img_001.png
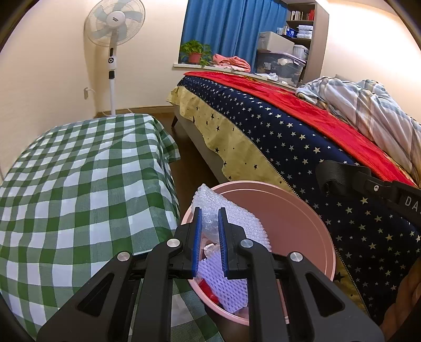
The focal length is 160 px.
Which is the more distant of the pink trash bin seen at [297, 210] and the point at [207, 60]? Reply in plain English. Of the two, the pink trash bin seen at [297, 210] and the point at [207, 60], the farther is the point at [207, 60].
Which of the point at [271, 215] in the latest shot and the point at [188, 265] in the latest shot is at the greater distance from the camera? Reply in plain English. Out of the point at [271, 215] in the latest shot and the point at [188, 265] in the latest shot, the one further from the camera is the point at [271, 215] in the latest shot.
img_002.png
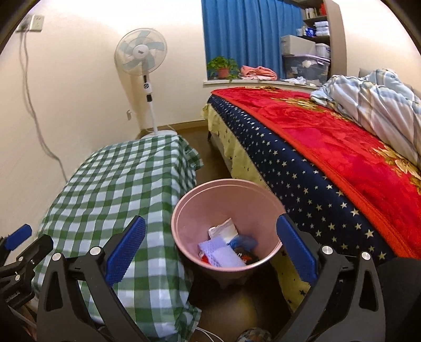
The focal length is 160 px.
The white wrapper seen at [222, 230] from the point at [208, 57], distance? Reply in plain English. A string stretched from the white wrapper seen at [222, 230] to the point at [208, 57] would measure 87.3 in.
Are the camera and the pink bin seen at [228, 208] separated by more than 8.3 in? yes
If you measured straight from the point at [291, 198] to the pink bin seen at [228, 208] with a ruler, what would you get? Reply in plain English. In the real scene, the point at [291, 198] and the pink bin seen at [228, 208] are separated by 8.3 in, point to point.
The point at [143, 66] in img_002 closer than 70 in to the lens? yes
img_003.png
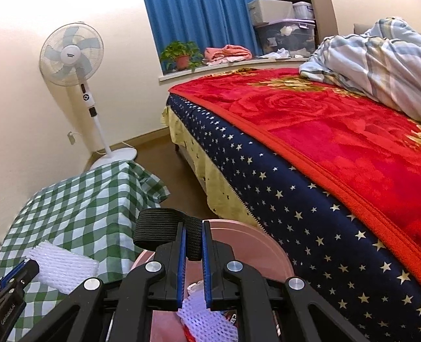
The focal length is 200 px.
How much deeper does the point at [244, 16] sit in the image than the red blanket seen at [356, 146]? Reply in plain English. From the camera, the point at [244, 16] is more distant than the red blanket seen at [356, 146] by 64.7 in.
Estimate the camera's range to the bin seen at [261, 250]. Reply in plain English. In this image, the depth of the bin seen at [261, 250] is roughly 12.0 in.
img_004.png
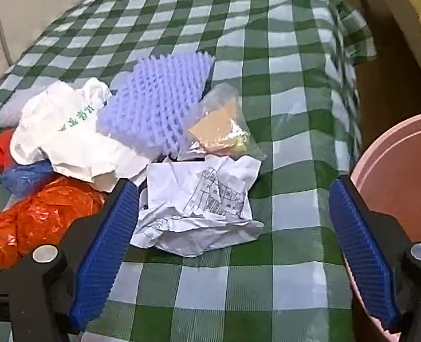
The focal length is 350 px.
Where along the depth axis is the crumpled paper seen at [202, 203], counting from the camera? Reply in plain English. The camera's distance to the crumpled paper seen at [202, 203] comes out to 8.9 in.
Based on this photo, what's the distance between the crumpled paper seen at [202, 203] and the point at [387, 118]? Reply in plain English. The segment joining the crumpled paper seen at [202, 203] and the point at [387, 118] has a length of 26.3 in.
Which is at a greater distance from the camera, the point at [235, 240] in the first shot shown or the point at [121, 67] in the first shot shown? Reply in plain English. Seen from the camera, of the point at [235, 240] in the first shot shown and the point at [121, 67] in the first shot shown the further one is the point at [121, 67] in the first shot shown.
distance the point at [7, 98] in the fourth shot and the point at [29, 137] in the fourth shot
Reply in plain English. The point at [7, 98] in the fourth shot and the point at [29, 137] in the fourth shot are 6.6 in apart.
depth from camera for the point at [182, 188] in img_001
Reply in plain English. The point at [182, 188] in img_001 has a depth from the camera of 29.5 in.
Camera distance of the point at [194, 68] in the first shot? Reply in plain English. The camera sees the point at [194, 68] in the first shot at a depth of 52.1 in.
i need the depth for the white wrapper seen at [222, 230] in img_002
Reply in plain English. From where the picture was taken, the white wrapper seen at [222, 230] in img_002 is about 19.2 in away.
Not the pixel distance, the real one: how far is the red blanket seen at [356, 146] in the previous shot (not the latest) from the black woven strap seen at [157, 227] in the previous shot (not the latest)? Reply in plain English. Going straight from the red blanket seen at [356, 146] in the previous shot (not the latest) to the black woven strap seen at [157, 227] in the previous shot (not the latest) covers 10.1 in.
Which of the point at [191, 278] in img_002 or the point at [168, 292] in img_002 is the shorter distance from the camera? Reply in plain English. In the depth comparison of the point at [191, 278] in img_002 and the point at [168, 292] in img_002, the closer one is the point at [168, 292] in img_002.
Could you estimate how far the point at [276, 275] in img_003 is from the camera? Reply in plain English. The camera's distance to the point at [276, 275] in img_003 comes out to 10.7 in.
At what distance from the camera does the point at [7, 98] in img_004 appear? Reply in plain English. The point at [7, 98] in img_004 is at a depth of 15.3 in.
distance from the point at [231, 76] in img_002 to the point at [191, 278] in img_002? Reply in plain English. The distance separating the point at [231, 76] in img_002 and the point at [191, 278] in img_002 is roughly 74.1 in.
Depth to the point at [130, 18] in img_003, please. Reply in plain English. Measured from the camera, the point at [130, 18] in img_003 is 43.6 in away.
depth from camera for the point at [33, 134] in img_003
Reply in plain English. The photo places the point at [33, 134] in img_003 at a depth of 27.0 in.
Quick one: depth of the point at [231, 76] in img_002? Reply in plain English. The z-distance from the camera to the point at [231, 76] in img_002 is 62.9 in.
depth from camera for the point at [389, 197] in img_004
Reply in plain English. The depth of the point at [389, 197] in img_004 is 12.9 in.
